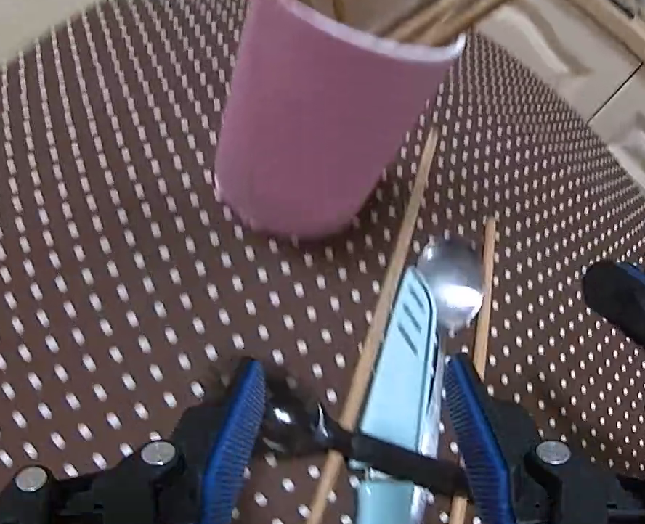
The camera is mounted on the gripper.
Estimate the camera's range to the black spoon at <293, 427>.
6.4 inches
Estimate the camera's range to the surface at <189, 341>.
6.6 inches
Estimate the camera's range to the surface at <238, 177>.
7.4 inches
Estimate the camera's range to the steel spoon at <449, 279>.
8.2 inches
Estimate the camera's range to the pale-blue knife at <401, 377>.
7.2 inches
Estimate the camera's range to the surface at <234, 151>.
7.1 inches
